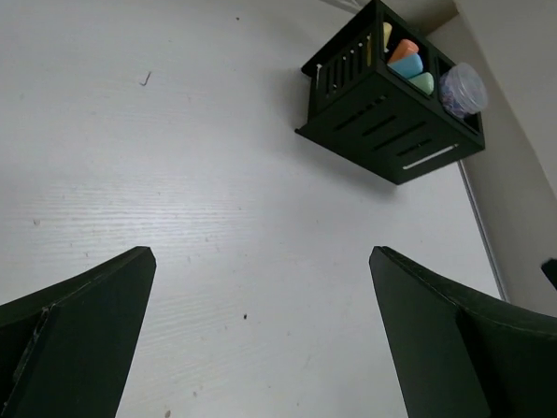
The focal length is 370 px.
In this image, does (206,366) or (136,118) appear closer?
(206,366)

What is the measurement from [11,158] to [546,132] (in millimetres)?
722

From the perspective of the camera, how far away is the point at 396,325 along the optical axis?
0.120 m

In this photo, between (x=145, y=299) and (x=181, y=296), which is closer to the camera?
(x=145, y=299)

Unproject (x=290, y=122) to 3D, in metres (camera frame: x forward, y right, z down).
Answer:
(0.445, 0.014, -0.104)

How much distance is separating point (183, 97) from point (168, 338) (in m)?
0.230

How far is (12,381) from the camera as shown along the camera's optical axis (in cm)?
7.0

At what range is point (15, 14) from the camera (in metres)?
0.299

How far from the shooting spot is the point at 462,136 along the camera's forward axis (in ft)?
1.371

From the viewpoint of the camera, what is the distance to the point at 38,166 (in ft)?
0.901

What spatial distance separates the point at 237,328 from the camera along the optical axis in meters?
0.328

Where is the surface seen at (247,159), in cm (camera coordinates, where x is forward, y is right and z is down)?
(39.0, -3.3, -5.3)

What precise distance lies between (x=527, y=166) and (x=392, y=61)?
37.7 cm

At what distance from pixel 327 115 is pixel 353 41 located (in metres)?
0.091

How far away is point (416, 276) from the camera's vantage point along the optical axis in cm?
10.6

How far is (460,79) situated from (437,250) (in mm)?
249

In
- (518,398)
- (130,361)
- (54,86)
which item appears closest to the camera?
(518,398)

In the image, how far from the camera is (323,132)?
438 millimetres

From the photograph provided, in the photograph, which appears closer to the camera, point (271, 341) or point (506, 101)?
point (271, 341)

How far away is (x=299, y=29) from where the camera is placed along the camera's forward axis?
512 mm

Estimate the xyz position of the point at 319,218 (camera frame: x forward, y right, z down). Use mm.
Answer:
(424, 47, 11)

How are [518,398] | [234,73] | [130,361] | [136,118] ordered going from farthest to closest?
1. [234,73]
2. [136,118]
3. [130,361]
4. [518,398]

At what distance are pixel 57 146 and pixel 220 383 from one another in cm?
23.4
